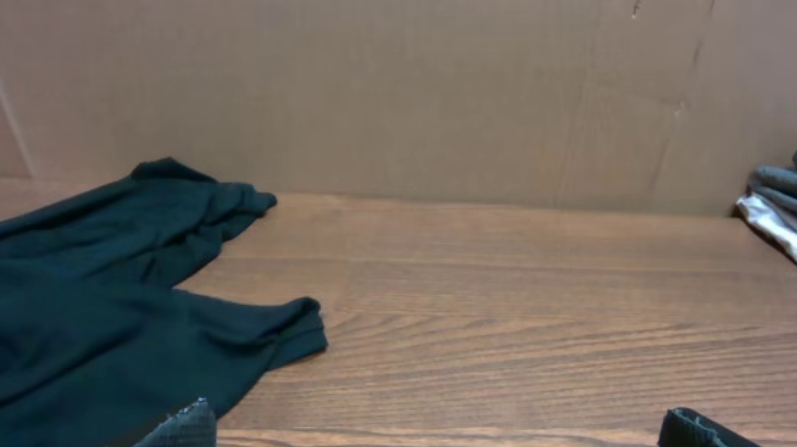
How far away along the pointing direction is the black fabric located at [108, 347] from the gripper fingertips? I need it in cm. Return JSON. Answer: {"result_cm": 18.5}
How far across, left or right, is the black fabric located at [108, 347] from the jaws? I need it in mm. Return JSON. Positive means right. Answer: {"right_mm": -226}
